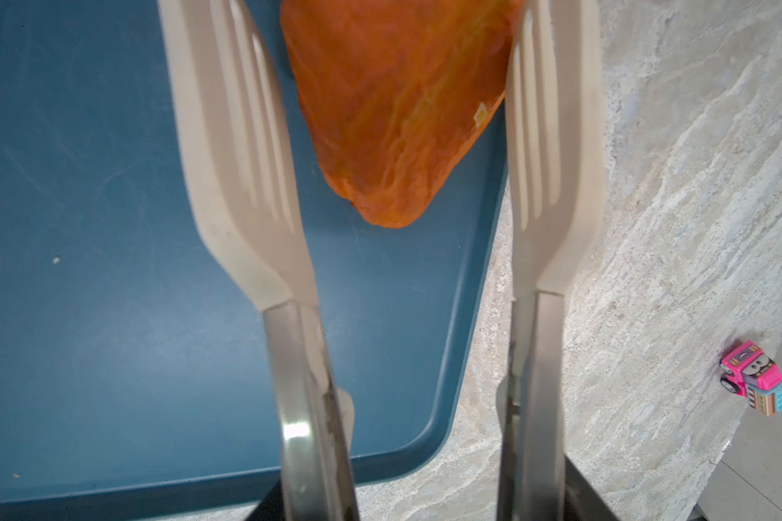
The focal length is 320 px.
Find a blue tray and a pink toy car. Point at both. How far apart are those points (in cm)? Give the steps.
Blue tray: at (136, 423), depth: about 14.9 cm
Pink toy car: at (753, 377), depth: about 25.2 cm
Offset across the image: about 40.0 cm
Depth offset = 25.2 - 14.9 = 10.3 cm
Distance = sqrt(offset across the image^2 + depth offset^2) = sqrt(40.0^2 + 10.3^2) = 41.3 cm
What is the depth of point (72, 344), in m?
0.130
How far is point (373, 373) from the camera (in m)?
0.176
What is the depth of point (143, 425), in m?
0.150
